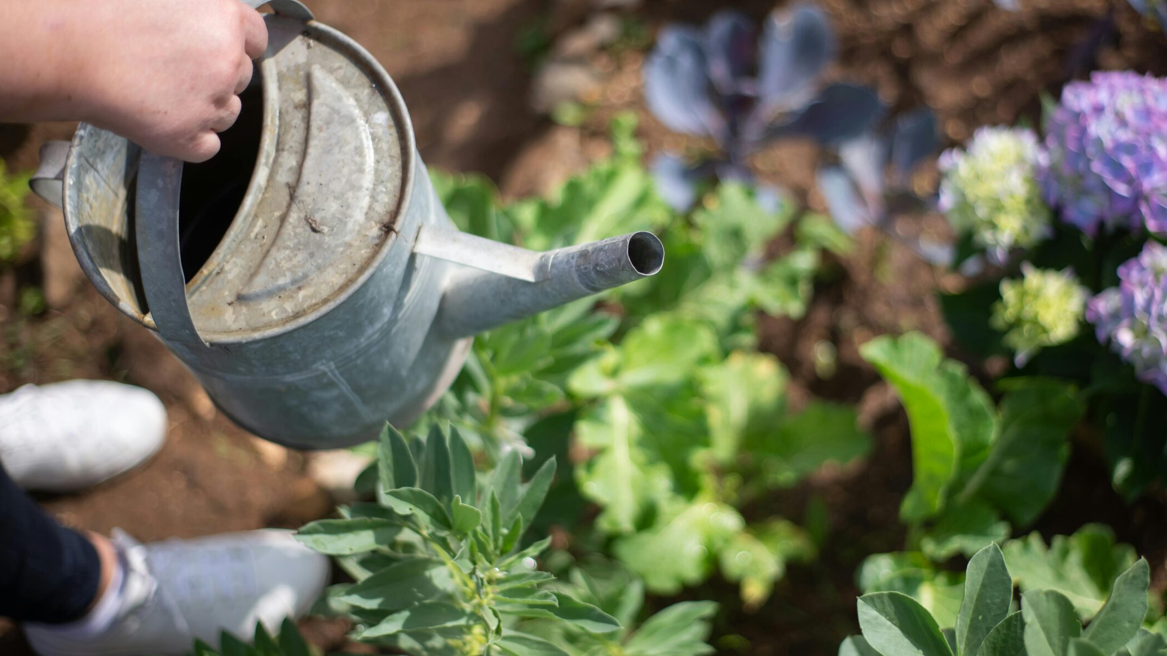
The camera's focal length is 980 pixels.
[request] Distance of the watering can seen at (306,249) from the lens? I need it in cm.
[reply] 50.7 cm.
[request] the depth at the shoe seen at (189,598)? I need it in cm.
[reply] 84.7 cm.
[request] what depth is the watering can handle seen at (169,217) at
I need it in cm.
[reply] 46.7 cm.
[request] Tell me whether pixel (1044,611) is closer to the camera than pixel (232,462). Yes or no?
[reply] Yes.
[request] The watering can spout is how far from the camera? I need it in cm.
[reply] 52.3 cm.
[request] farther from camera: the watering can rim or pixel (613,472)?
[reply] Pixel (613,472).
